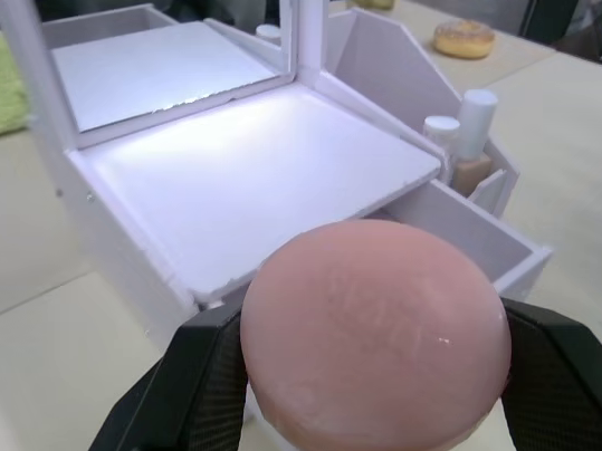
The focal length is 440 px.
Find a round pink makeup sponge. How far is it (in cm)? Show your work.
Position in the image: (376, 332)
Opposite edges: (250, 376), (504, 312)
Apparent size = √((504 − 250)² + (376 − 312)²) = 262 px
Physical size ≈ 5.2 cm
Distance = focal length × physical size ÷ apparent size = 440 × 5.2 ÷ 262 = 8.7 cm
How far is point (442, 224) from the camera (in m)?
0.239
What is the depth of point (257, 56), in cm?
28.3
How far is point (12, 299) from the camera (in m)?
0.311
